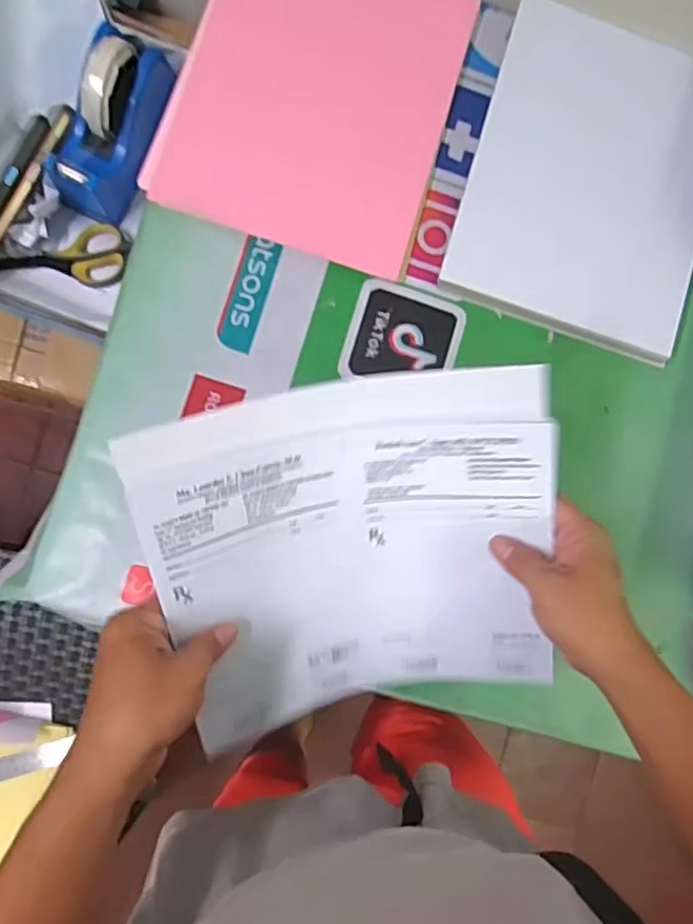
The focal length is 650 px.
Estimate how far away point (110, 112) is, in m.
0.577
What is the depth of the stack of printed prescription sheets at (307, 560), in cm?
44.8
